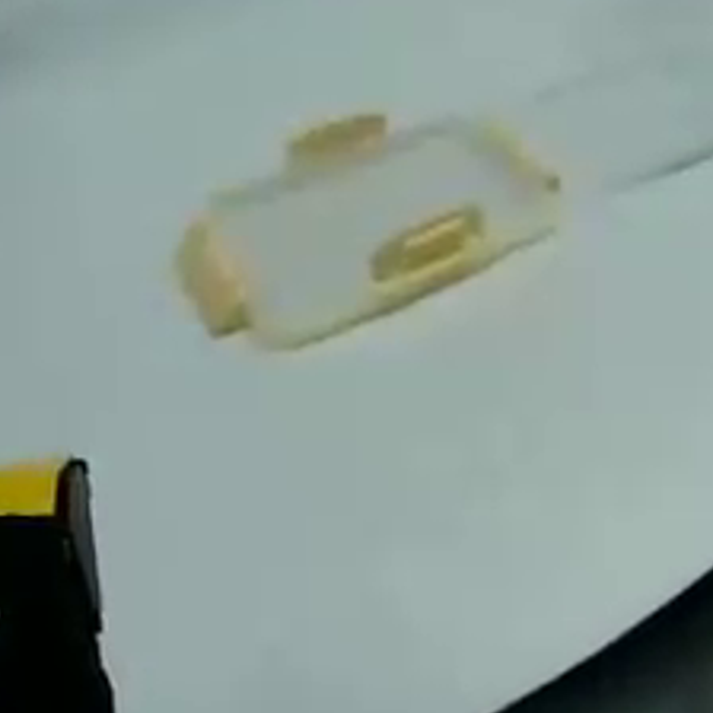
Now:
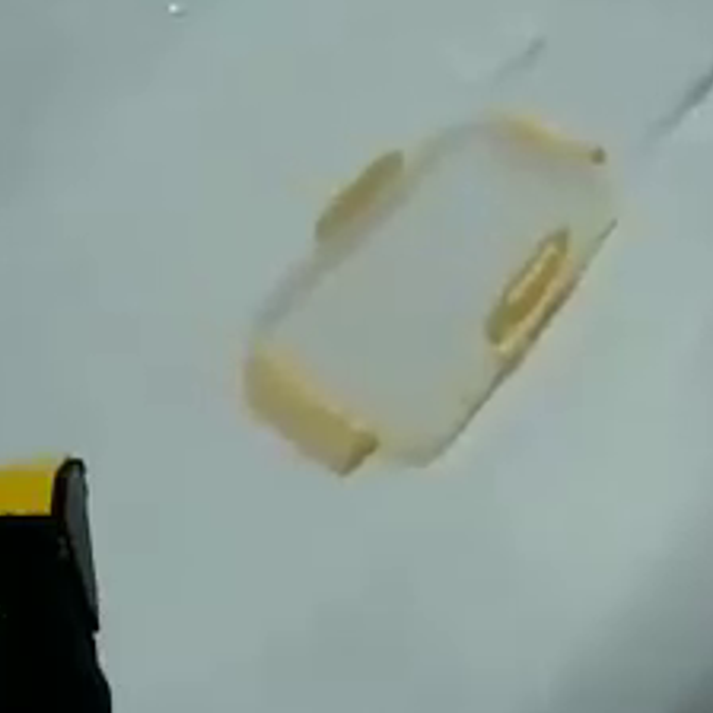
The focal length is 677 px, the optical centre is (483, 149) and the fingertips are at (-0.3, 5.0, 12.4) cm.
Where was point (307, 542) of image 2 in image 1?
[159, 373]
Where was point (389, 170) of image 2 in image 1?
[371, 128]
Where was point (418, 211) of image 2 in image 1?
[384, 173]
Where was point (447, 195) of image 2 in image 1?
[412, 168]
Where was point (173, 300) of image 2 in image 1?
[160, 174]
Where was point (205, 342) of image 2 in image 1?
[163, 206]
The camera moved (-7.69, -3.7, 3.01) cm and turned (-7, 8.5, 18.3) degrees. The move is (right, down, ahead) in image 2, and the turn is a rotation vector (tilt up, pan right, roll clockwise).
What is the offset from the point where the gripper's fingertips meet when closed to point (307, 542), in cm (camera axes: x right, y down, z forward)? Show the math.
Match in image 1: (159, 373)
Lens distortion: noticeable, but triangulation still works here
With the camera's turn undone = (159, 373) rotated by (7, -8.5, -18.3) degrees = (124, 407)
Parallax in x = 124 - 307 = -183 px
Pixels from centre = 124 - 483 = -359 px
Depth = (focal length * move right - pixels from centre * move ahead) / parallax = (677 * (-7.69) - (-359) * 3.01) / (-183) = (-5206.13 - (-1080.59)) / (-183) = -4125.54 / (-183) = 22.5 cm
Right of the camera ≈ -6.9 cm
Down from the camera ≈ 15.3 cm
Offset = (right, down, depth) - fingertips = (-6.9, 15.3, 22.5) - (-0.3, 5.0, 12.4) = (-6.6, 10.3, 10.1) cm
Would closing now pinch that exact spot? no
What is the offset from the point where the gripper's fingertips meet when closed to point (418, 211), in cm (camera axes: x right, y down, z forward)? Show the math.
Match in image 1: (384, 173)
Lens distortion: small
With the camera's turn undone = (384, 173) rotated by (7, -8.5, -18.3) degrees = (280, 138)
Parallax in x = 280 - 418 = -138 px
Pixels from centre = 280 - 483 = -203 px
Depth = (focal length * move right - pixels from centre * move ahead) / parallax = (677 * (-7.69) - (-203) * 3.01) / (-138) = (-5206.13 - (-611.03)) / (-138) = -4595.1 / (-138) = 33.3 cm
Right of the camera = (x - centre x) * depth / focal length = (418 - 483) * 33.3 / 677 = -3.2 cm
Down from the camera = (y - centre y) * depth / focal length = (211 - 149) * 33.3 / 677 = 3.0 cm
Offset = (right, down, depth) - fingertips = (-3.2, 3.0, 33.3) - (-0.3, 5.0, 12.4) = (-2.9, -2.0, 20.9) cm
Would closing now pinch that exact spot? no
